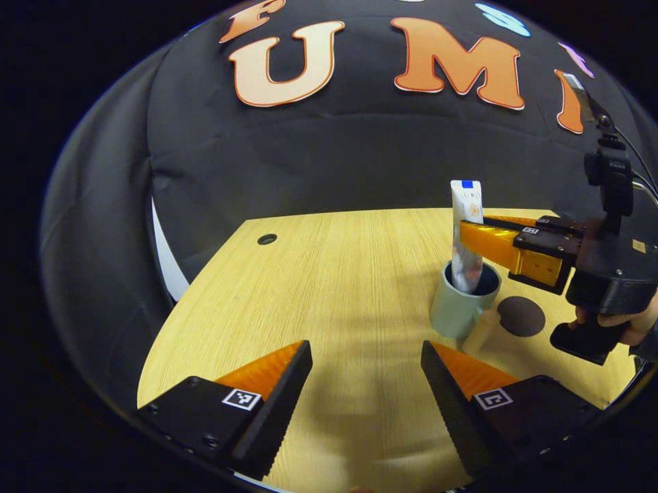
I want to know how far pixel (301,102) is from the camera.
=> Approx. 43.4 centimeters.
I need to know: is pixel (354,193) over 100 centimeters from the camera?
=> Nope.
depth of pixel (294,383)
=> Approx. 10.3 centimeters.
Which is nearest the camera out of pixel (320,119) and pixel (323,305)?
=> Pixel (323,305).
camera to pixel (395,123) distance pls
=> Approx. 44.9 centimeters.
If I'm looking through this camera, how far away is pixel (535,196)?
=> Approx. 48.2 centimeters.
